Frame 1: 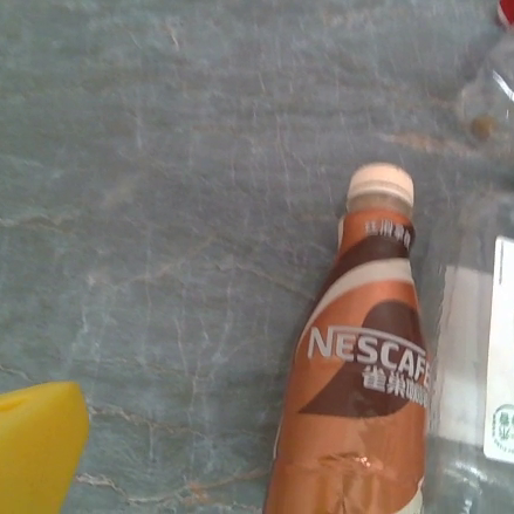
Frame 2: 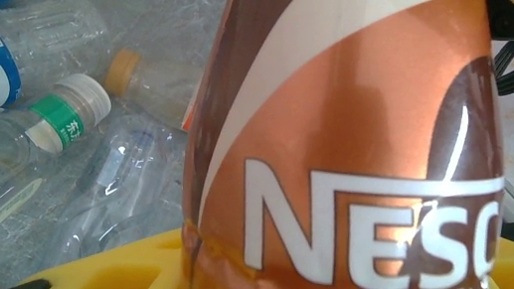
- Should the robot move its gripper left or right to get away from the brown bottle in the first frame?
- left
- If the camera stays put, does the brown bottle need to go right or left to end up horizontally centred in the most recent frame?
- left
